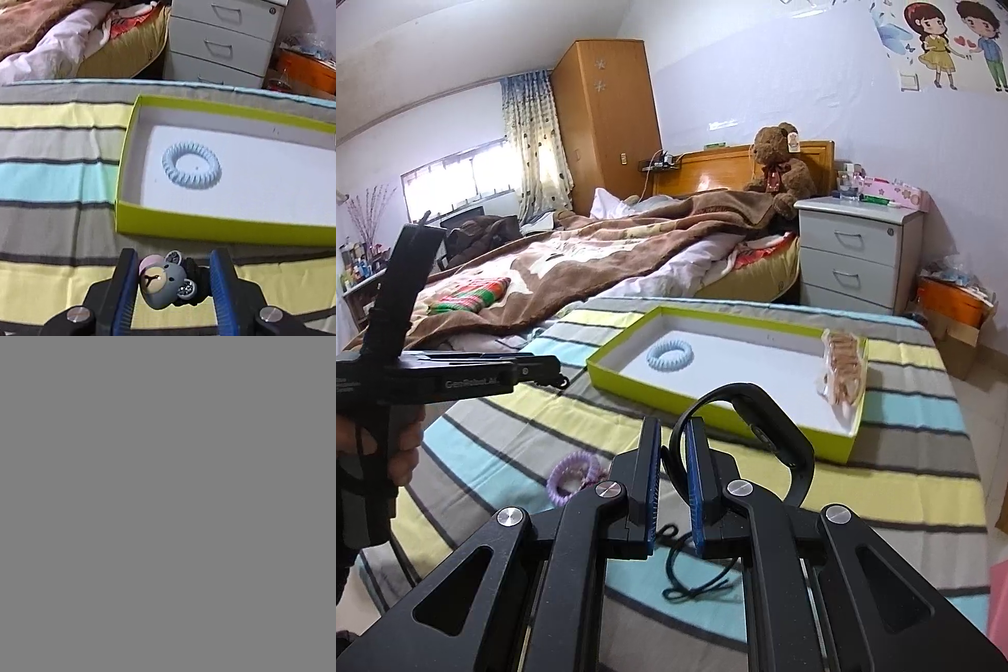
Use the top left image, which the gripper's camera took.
The distance from the camera to the grey nightstand at x=224, y=38 is 99 cm.
The nearer to the camera, of point x=253, y=2 and the striped cloth at x=20, y=273, is the striped cloth at x=20, y=273.
Depth comparison of point x=190, y=323 and the green tray at x=256, y=231: the farther is the green tray at x=256, y=231.
The distance between the lens and point x=231, y=224 is 21 cm.
Seen from the camera, point x=109, y=96 lies at a depth of 36 cm.
